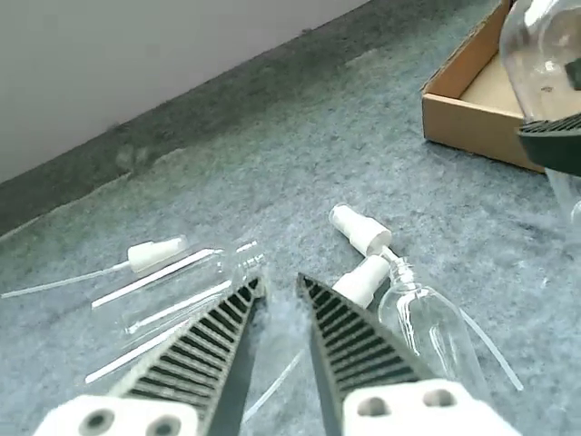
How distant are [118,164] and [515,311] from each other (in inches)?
14.07

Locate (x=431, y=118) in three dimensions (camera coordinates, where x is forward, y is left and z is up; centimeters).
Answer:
(29.8, -10.2, 7.1)

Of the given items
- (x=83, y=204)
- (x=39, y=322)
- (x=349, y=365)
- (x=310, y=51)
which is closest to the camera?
(x=349, y=365)

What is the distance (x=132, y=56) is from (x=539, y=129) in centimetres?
39.4

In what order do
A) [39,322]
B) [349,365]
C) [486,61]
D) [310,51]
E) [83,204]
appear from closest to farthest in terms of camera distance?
[349,365]
[39,322]
[486,61]
[83,204]
[310,51]

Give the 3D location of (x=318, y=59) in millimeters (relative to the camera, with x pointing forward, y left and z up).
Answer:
(431, -29, 165)

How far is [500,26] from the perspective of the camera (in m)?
0.34

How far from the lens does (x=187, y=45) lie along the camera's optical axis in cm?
43.4

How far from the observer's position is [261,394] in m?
0.23

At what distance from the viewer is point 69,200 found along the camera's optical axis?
15.57 inches

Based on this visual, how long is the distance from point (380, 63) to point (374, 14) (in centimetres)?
9.4

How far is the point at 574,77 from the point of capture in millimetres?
144

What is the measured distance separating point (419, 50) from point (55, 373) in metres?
0.41

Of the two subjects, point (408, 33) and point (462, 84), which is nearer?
point (462, 84)

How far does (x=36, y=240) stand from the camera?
1.223 ft

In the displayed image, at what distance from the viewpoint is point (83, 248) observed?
34.9 cm

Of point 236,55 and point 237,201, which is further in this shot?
point 236,55

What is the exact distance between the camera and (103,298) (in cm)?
30.9

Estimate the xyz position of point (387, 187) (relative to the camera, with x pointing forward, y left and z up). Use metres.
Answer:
(0.301, -0.071, 0.022)

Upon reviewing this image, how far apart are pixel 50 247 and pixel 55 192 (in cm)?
7.5

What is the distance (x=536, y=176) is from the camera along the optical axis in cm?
27.3

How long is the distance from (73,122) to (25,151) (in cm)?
5.9

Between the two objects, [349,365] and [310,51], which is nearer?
[349,365]
